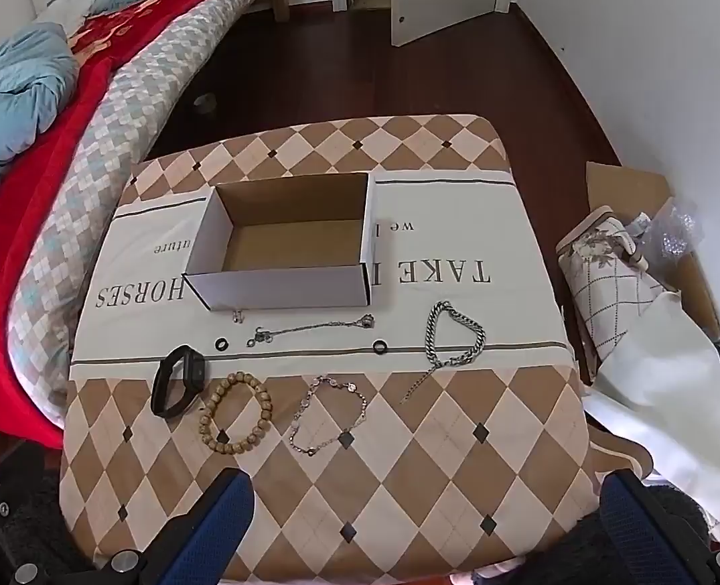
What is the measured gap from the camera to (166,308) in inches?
17.67

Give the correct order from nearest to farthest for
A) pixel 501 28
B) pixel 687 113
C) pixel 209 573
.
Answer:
pixel 209 573 < pixel 687 113 < pixel 501 28

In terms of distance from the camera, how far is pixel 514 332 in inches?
15.42

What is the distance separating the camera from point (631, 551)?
67 mm

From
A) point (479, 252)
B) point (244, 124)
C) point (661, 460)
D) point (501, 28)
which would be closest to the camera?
point (479, 252)

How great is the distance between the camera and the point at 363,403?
0.37m

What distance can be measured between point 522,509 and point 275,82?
168.9cm

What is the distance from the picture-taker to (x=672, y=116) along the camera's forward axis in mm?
739

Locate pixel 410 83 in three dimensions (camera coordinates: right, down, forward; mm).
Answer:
(158, -798, 1419)

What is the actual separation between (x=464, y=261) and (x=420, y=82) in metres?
1.26

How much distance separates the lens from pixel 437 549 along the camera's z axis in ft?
0.97

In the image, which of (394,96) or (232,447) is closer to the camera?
(232,447)

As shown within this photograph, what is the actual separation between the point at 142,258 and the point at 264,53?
1.63 metres

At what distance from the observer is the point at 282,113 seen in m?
1.38

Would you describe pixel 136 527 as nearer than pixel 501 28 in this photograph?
Yes

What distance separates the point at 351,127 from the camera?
57.8 cm

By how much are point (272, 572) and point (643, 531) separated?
33.4 centimetres

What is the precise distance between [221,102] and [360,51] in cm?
62.2

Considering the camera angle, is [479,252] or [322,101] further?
[322,101]

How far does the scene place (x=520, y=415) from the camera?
34.7cm

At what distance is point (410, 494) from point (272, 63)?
71.69 inches

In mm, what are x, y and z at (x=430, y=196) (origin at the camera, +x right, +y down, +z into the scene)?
(84, -118, 493)

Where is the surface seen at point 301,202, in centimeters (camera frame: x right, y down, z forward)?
(-6.8, -10.3, 46.1)
